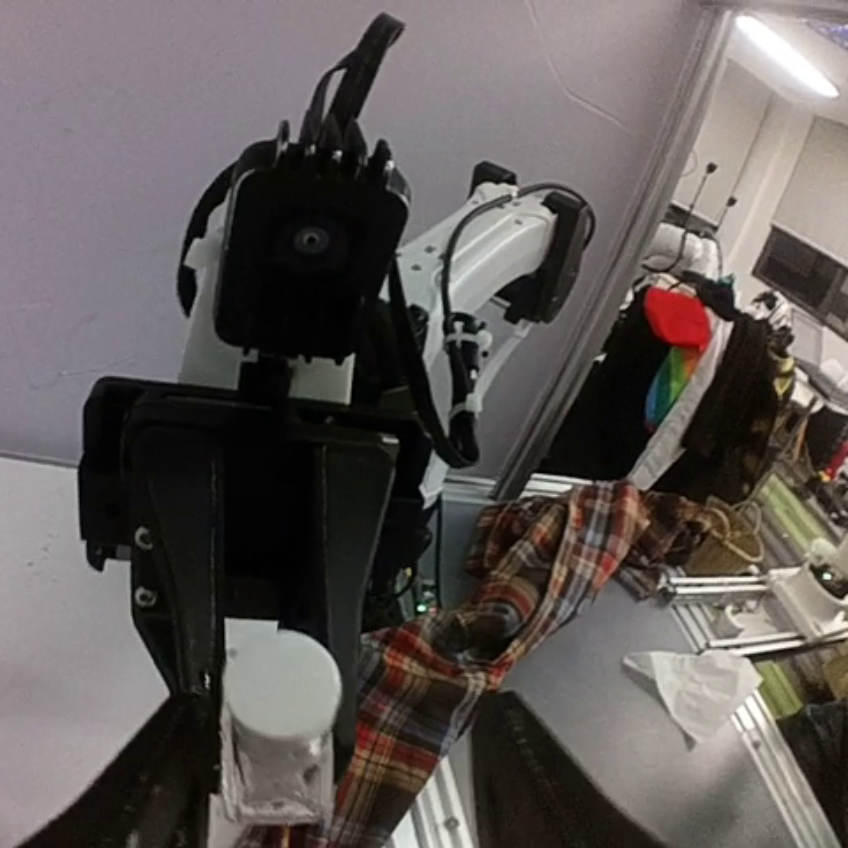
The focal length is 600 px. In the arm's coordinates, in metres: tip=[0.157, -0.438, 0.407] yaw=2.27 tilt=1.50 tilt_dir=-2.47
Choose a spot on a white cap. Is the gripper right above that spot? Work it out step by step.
White cap: at (281, 679)
Spot straight below the gripper: (332, 753)
Error right in the picture ≈ -0.016 m
Error up in the picture ≈ -0.009 m, after correcting for the viewing angle (in raw pixels, the point is above the landing spot)
Picture right, in the arm's axes = (cos(yaw), sin(yaw)) = (cos(2.27), sin(2.27)) = (-0.644, 0.765)
Picture up, in the arm's axes = (-sin(yaw), cos(yaw)) = (-0.765, -0.644)
Move = error right · picture right + error up · picture up = -0.016 · (-0.644, 0.765) + (-0.009) · (-0.765, -0.644) = (0.017, -0.006) m
Target = tip + move = (0.157, -0.438) + (0.017, -0.006) = (0.174, -0.444) m
Distance to move = √(0.017² + (-0.006)²) = 0.018 m
Lined up (within 0.02 m)? 0.018 < 0.02, so yes
